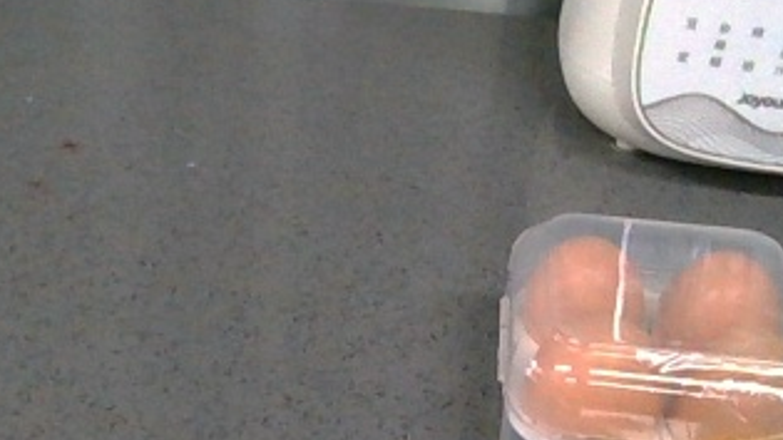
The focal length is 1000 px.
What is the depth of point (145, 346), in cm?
38.8
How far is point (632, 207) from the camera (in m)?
0.504
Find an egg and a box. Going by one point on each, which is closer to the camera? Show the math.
Egg: pixel (724, 292), depth: about 32.7 cm
Box: pixel (674, 386), depth: about 29.1 cm
Compare the depths: 29.1 < 32.7
Closer to the camera: box
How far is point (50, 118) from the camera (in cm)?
55.8
